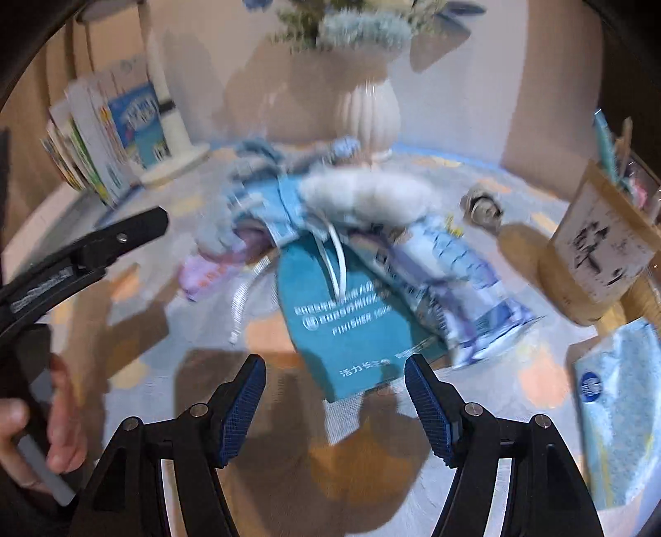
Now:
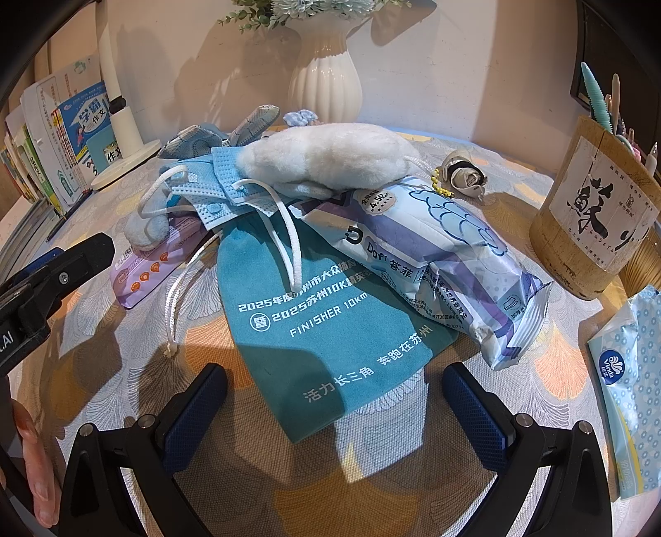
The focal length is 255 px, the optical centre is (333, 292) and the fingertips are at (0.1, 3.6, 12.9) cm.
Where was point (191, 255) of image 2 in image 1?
[253, 261]
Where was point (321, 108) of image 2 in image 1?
[363, 129]
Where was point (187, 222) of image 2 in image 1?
[251, 235]
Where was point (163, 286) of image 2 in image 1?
[228, 285]
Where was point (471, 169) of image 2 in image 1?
[490, 204]
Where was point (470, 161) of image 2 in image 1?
[492, 193]
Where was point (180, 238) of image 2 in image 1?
[245, 248]
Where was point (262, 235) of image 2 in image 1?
[314, 251]
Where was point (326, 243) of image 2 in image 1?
[362, 262]
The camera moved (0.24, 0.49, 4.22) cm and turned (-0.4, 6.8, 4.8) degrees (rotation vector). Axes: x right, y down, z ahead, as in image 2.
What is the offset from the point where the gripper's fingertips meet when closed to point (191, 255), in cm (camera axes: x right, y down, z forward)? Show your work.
Same point in image 1: (253, 261)
Lens distortion: too large to triangulate
Estimated depth ≈ 15.3 cm
Right of the camera ≈ -9.7 cm
Down from the camera ≈ -2.5 cm
Offset = (right, down, depth) − fingertips = (-9.7, -2.5, 15.3) − (0.1, 3.6, 12.9) = (-9.8, -6.1, 2.4) cm
Is that point where the fingertips would close? no
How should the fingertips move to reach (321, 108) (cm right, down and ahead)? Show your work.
Same point in image 1: (363, 129)
Lens distortion: too large to triangulate
Estimated depth ≈ 23.3 cm
Right of the camera ≈ -1.4 cm
Down from the camera ≈ -20.8 cm
Offset = (right, down, depth) − fingertips = (-1.4, -20.8, 23.3) − (0.1, 3.6, 12.9) = (-1.5, -24.4, 10.4) cm
Is that point where the fingertips would close? no
